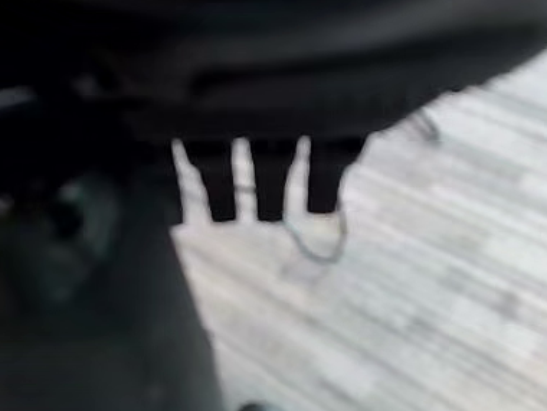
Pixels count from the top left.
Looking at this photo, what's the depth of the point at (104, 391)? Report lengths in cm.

8.1 cm

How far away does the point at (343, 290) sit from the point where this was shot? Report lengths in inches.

23.2 in

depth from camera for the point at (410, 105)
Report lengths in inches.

2.8 in

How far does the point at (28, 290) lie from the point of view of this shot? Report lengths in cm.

6.8 cm

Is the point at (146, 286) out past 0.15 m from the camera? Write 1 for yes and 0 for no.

0

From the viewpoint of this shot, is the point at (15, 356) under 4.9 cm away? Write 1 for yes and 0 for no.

0

